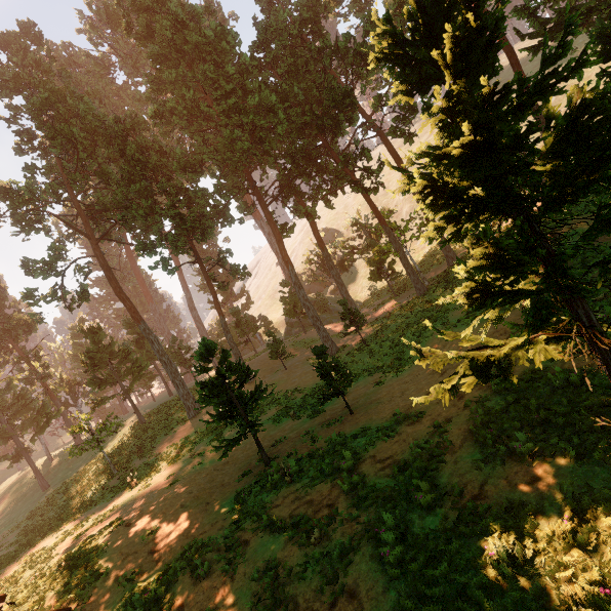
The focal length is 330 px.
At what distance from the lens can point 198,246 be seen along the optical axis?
165 ft

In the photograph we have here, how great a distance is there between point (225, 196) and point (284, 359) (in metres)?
15.5

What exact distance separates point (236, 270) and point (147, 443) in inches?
657

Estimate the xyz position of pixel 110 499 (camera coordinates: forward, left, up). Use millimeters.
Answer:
(21198, 12608, -12534)

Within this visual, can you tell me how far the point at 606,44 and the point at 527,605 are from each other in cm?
1600

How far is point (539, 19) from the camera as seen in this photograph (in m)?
21.8

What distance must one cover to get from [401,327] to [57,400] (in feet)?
127

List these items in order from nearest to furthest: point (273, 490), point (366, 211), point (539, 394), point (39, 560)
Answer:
point (539, 394) < point (273, 490) < point (39, 560) < point (366, 211)

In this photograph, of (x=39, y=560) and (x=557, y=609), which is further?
(x=39, y=560)

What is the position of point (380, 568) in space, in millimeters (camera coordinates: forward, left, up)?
(6915, -1579, -5500)

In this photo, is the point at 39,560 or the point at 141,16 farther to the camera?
the point at 141,16

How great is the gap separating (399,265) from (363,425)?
3108 centimetres

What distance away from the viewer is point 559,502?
19.8ft

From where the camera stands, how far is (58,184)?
29.4m

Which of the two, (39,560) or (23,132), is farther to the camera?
(23,132)

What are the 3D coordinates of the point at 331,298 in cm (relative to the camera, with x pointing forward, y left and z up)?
(4120, -329, 86)

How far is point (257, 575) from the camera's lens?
849cm

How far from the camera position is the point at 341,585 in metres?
7.05

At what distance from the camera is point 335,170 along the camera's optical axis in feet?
87.7

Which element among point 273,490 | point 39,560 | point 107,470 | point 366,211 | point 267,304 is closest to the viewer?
point 273,490

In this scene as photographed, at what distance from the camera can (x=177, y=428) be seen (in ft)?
89.6

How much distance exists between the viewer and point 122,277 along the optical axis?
175 feet

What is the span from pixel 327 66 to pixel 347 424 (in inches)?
985
